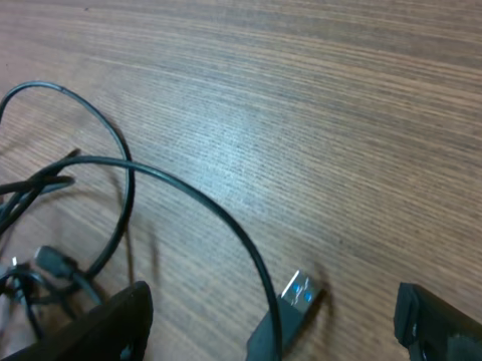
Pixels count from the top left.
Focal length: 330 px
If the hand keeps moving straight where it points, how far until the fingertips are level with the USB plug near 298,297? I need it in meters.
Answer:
The USB plug near 298,297: 0.031m.
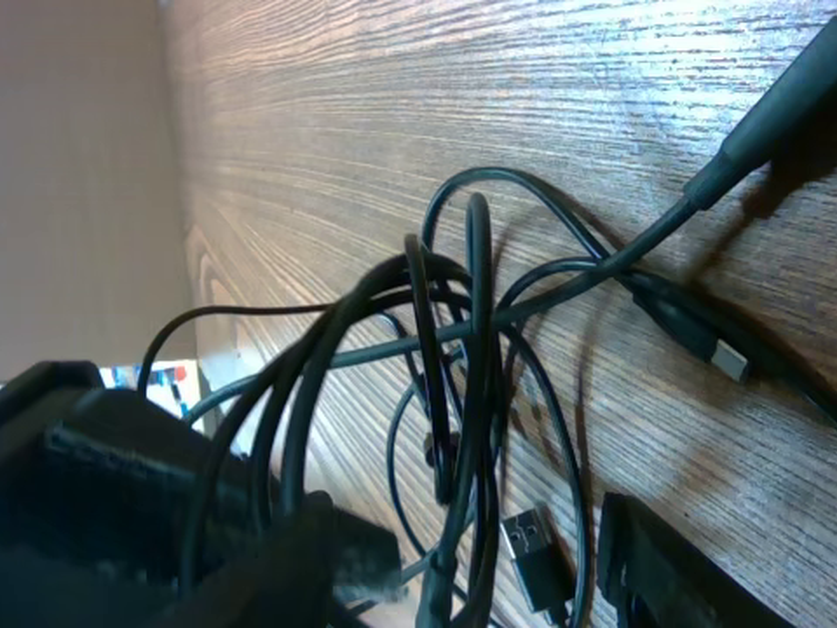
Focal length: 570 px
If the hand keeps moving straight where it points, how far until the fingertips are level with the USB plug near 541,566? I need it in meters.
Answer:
The USB plug near 541,566: 0.055m.
